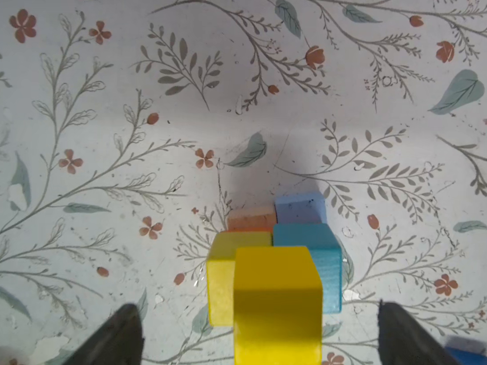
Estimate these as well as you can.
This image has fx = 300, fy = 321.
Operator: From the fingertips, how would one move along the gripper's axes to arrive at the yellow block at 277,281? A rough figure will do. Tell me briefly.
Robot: Approximately 6mm to the right, 4mm up and 11mm forward.
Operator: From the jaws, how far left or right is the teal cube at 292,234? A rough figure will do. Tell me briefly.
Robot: Maybe 15mm to the right.
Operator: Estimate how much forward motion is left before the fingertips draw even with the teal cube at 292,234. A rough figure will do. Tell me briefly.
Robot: 51mm along the approach axis.
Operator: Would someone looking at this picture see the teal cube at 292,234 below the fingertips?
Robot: No.
